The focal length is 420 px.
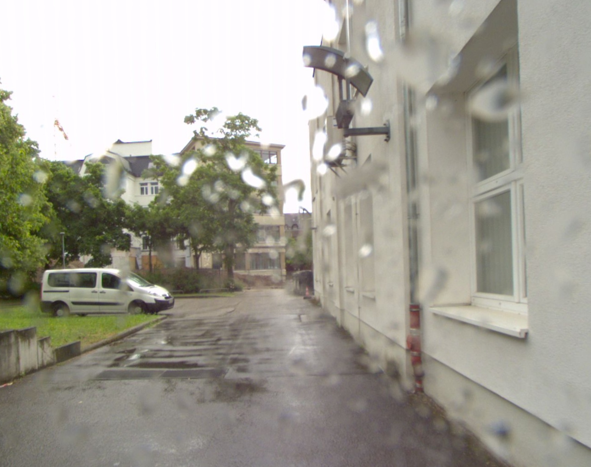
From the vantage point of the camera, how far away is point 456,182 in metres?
4.52

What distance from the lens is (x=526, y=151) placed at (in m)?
2.70

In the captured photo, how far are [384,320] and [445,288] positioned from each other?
1.65 m

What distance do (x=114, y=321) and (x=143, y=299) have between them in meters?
1.60

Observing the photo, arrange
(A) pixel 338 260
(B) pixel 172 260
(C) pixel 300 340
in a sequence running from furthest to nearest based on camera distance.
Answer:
1. (B) pixel 172 260
2. (A) pixel 338 260
3. (C) pixel 300 340

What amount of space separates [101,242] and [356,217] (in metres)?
25.8

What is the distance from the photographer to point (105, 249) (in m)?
29.0

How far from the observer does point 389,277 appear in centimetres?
567

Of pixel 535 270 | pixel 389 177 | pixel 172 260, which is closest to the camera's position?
pixel 535 270

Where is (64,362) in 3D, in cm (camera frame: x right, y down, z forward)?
(-439, 243, 738)

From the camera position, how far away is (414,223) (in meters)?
4.89

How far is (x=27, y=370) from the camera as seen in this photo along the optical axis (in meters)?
6.28

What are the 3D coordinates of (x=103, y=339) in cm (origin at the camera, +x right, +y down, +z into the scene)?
(-487, 267, 999)

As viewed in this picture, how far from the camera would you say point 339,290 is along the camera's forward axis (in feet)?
33.8

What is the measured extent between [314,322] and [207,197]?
62.9 ft

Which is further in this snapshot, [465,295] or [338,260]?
[338,260]

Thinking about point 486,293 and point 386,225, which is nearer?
point 486,293

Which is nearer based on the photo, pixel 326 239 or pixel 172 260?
pixel 326 239

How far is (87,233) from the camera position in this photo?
29.2 meters

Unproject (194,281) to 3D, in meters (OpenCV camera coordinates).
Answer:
(-7.72, 3.68, 31.01)

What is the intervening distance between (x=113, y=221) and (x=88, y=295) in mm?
16694

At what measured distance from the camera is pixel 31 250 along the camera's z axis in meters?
20.4

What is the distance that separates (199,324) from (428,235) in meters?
10.2
